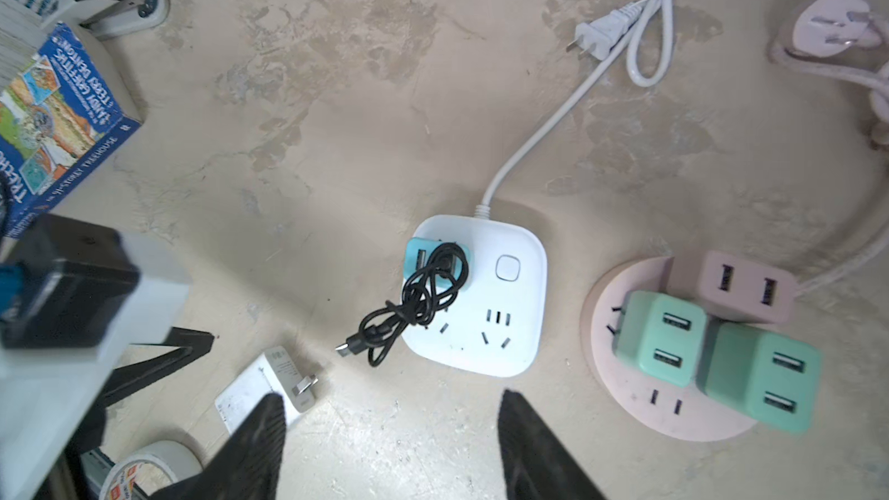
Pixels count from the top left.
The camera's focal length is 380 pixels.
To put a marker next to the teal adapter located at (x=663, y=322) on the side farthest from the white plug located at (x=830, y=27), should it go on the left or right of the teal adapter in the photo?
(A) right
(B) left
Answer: B
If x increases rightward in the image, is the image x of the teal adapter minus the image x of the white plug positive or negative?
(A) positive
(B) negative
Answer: B
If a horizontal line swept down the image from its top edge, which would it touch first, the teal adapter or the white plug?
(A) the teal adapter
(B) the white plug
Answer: B
